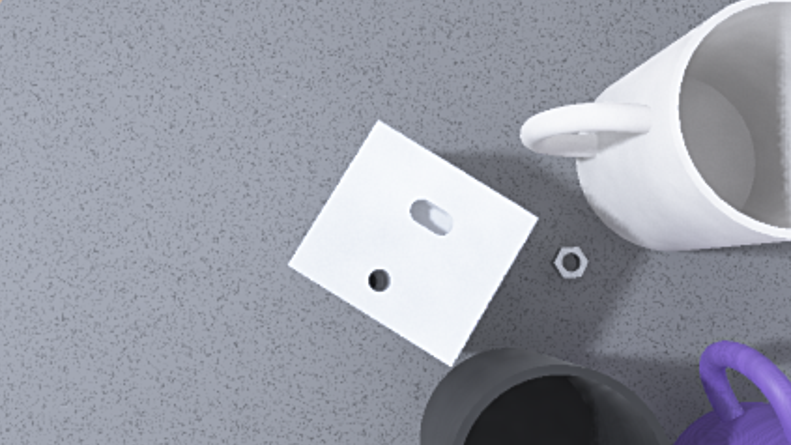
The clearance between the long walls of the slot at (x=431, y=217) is 0.009 m.
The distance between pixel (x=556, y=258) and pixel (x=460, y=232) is 0.086 m.
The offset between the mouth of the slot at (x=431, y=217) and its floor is 0.009 m.
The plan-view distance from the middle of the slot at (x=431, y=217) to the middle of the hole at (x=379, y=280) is 0.029 m.
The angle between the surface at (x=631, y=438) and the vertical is 0 degrees.
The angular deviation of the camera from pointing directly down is 7 degrees.
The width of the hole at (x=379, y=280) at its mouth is 0.008 m.
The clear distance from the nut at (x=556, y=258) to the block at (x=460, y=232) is 0.027 m.
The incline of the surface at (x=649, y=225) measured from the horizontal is 90 degrees.
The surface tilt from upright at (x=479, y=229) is 90 degrees.
